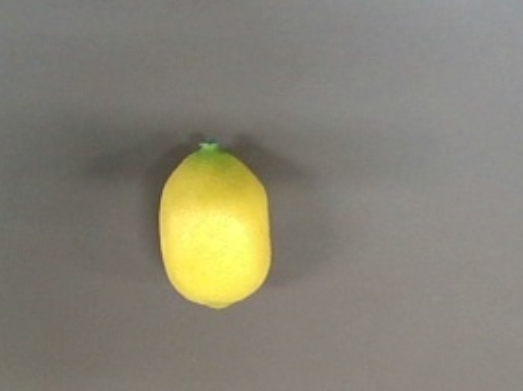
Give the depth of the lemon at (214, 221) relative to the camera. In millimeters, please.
366 mm.
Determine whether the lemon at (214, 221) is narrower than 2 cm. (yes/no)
No.
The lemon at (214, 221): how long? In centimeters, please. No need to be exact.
9 cm.
